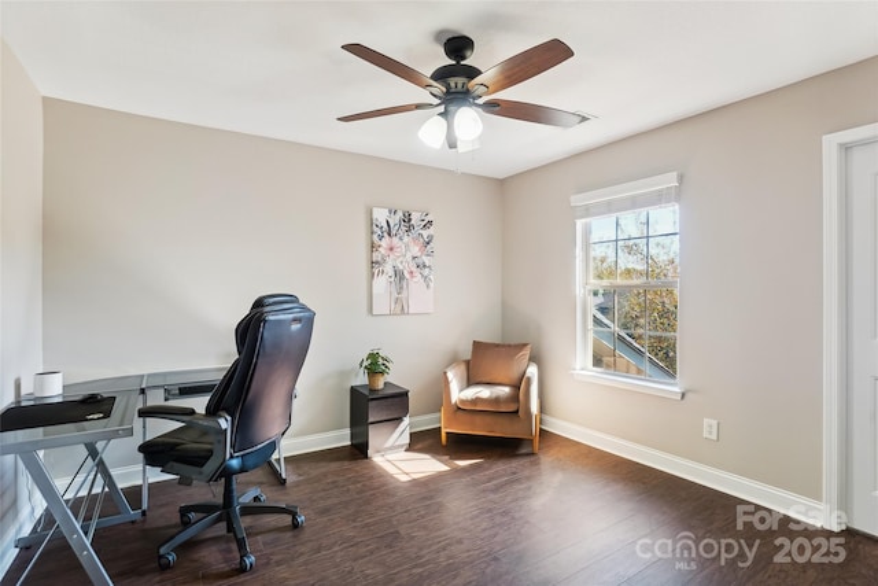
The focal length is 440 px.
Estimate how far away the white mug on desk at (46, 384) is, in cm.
235.0
